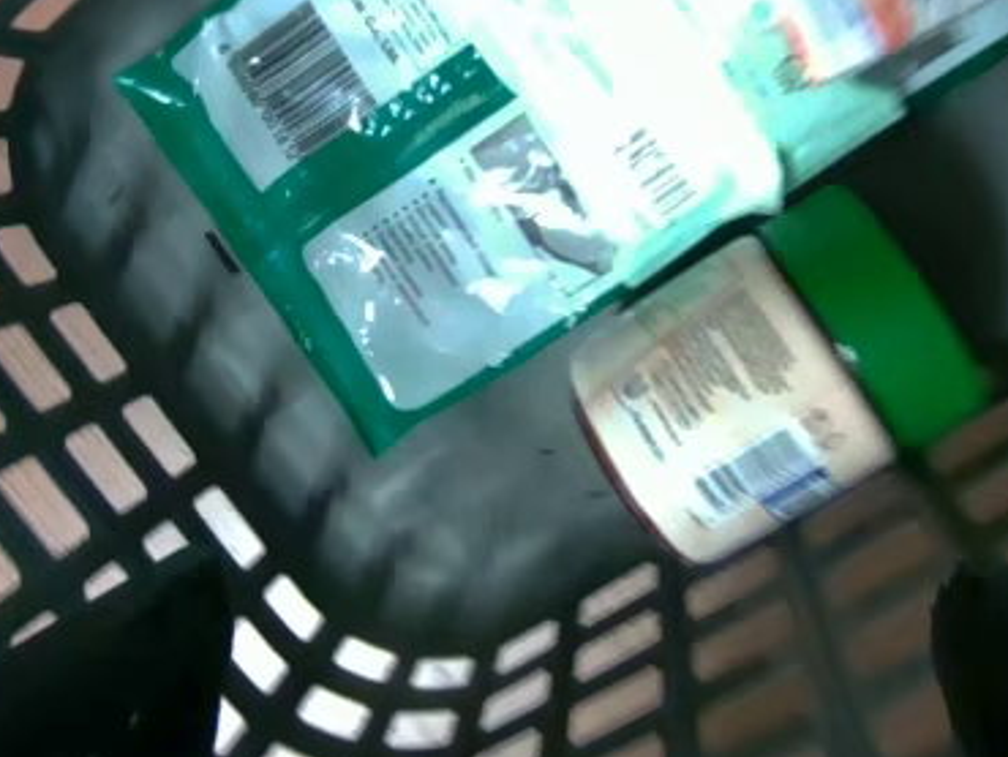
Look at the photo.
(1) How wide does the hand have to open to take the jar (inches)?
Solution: approx. 3.3 inches
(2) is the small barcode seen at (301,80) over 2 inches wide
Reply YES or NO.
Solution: NO
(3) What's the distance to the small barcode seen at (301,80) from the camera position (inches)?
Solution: approx. 10.3 inches
